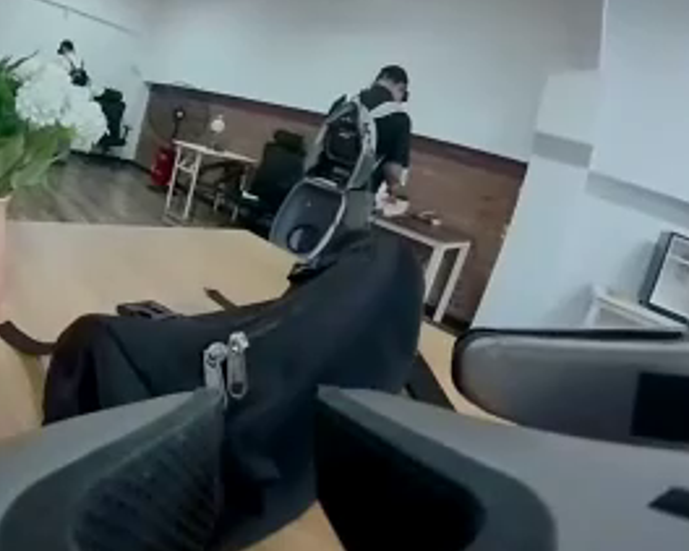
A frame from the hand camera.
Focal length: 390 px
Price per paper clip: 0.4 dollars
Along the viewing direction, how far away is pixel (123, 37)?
4.18 meters
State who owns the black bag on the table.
I can't tell from the photo who owns the bag.
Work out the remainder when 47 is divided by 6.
The remainder is 5.
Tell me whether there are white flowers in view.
Yes, at the left.
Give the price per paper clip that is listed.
The listed price is 0.4 dollars per paper clip.
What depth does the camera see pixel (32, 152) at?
0.32 meters
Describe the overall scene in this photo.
A black zippered bag lies on a light wooden table, with grey gripper parts in the foreground. Behind it, a person wearing a backpack-like device stands at a desk in a room with white walls and a wood-toned lower panel. White flowers are at the left edge.
